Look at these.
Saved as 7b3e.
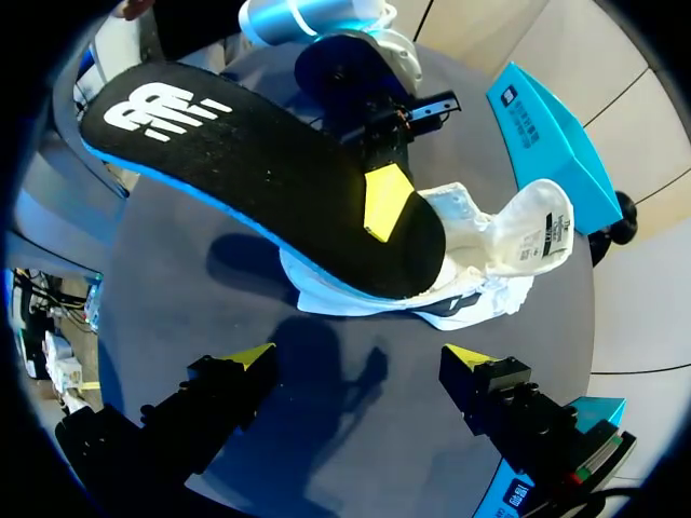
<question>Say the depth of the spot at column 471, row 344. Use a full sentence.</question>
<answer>The estimated depth of the spot at column 471, row 344 from the camera is 24.4 cm.</answer>
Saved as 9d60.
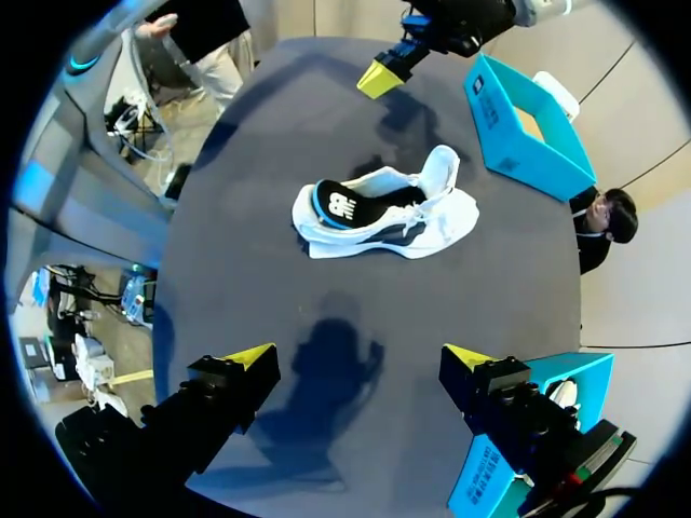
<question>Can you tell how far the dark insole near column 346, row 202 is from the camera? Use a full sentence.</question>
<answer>In this image, the depth of the dark insole near column 346, row 202 is roughly 27.9 cm.</answer>
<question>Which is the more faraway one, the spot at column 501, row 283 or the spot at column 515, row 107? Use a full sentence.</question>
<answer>In this photo, of the spot at column 501, row 283 and the spot at column 515, row 107, the more distant one is the spot at column 515, row 107.</answer>
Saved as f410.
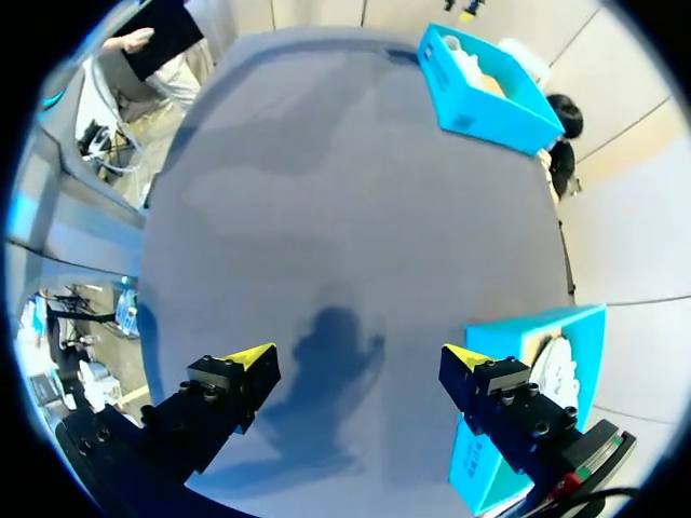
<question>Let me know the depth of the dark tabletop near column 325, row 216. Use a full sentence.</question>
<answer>The dark tabletop near column 325, row 216 sits 35.8 cm from the camera.</answer>
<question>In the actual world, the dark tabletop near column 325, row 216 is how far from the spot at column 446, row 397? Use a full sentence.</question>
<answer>The estimated distance from the spot at column 446, row 397 to the dark tabletop near column 325, row 216 is 37.6 cm.</answer>
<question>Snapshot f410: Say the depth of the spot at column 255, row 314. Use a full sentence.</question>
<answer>The distance from the camera to the spot at column 255, row 314 comes out to 32.5 cm.</answer>
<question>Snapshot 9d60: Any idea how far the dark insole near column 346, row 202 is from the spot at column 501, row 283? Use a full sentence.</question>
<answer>A straight line from the dark insole near column 346, row 202 to the spot at column 501, row 283 would be 31.5 cm long.</answer>
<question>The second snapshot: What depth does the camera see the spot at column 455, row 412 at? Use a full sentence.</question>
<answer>The camera sees the spot at column 455, row 412 at a depth of 31.4 cm.</answer>
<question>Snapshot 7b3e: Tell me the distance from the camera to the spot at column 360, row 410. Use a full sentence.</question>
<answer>The spot at column 360, row 410 lies at roughly 20.5 cm from the camera.</answer>
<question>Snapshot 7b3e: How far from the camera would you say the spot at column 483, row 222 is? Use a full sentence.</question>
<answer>Measured from the camera, the spot at column 483, row 222 is 16.6 cm away.</answer>
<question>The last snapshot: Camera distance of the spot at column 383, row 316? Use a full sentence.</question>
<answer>The distance from the camera to the spot at column 383, row 316 is 34.3 cm.</answer>
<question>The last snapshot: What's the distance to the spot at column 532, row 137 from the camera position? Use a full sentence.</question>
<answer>The spot at column 532, row 137 has a depth from the camera of 36.1 cm.</answer>
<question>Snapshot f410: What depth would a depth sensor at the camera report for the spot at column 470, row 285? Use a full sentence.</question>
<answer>The distance from the camera to the spot at column 470, row 285 comes out to 36.3 cm.</answer>
